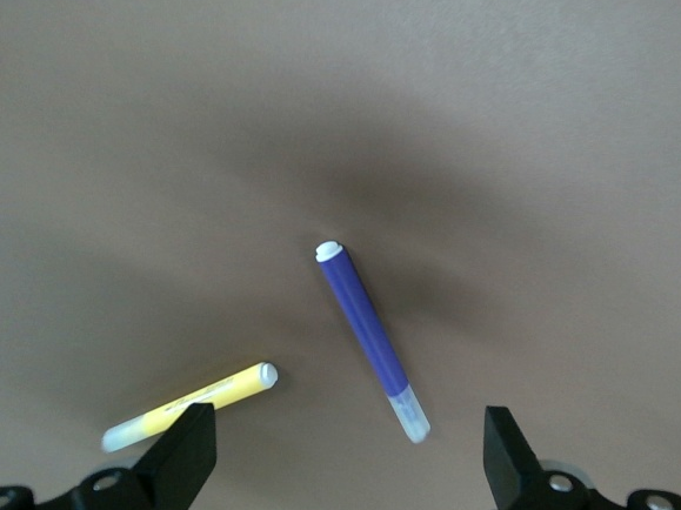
For the tool to point directly at the purple pen seen at (333, 259), does it move up or down in the camera picture?
=> up
Relative to the gripper, how far over to the left or right is the yellow pen seen at (256, 378) (centimetres)?
=> left by 6.4cm
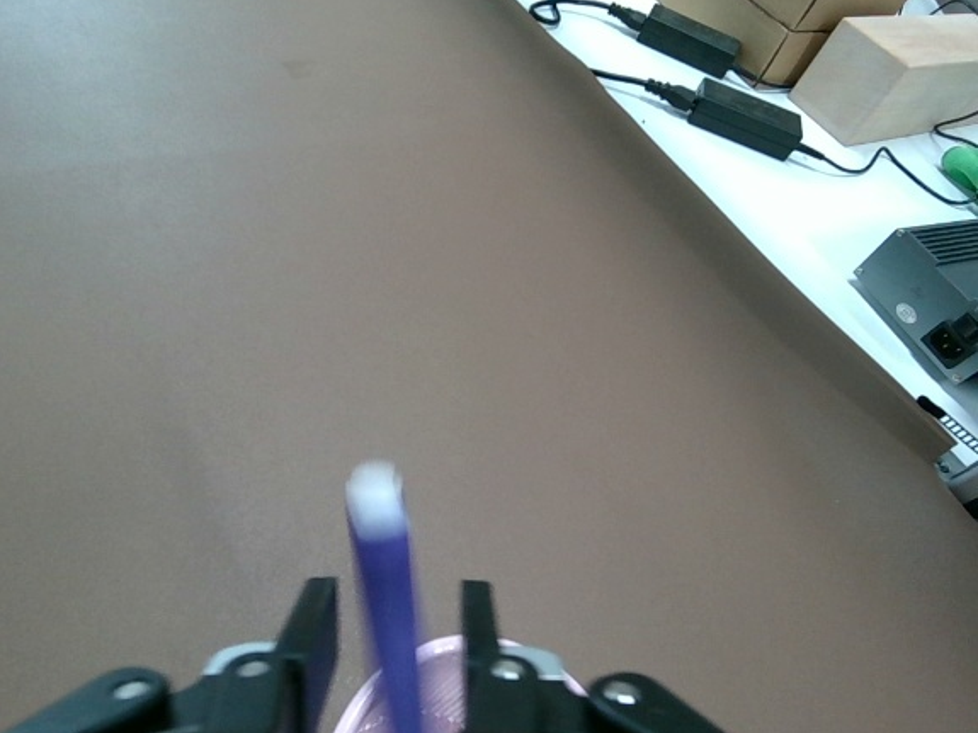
For the tool to point directly at the purple pen, does it move up or down in the camera picture?
=> up
Relative to the gripper, how far over to the left or right is the purple pen (centimetres)?
=> left by 0.5cm
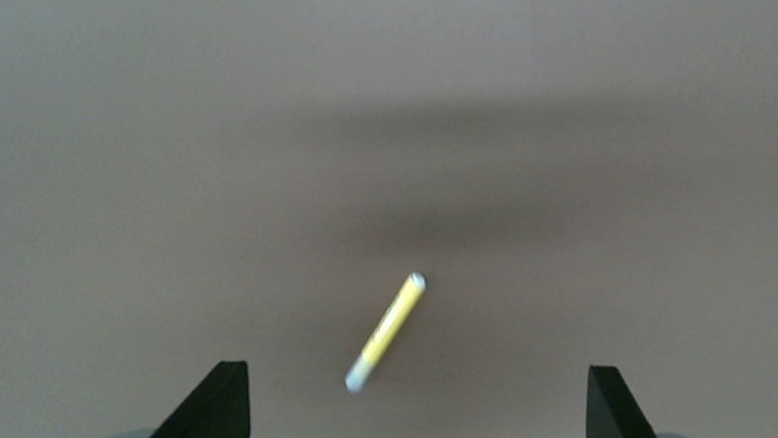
Relative to the gripper, how far over to the left or right is the yellow pen (centimetres)?
=> left by 3.4cm
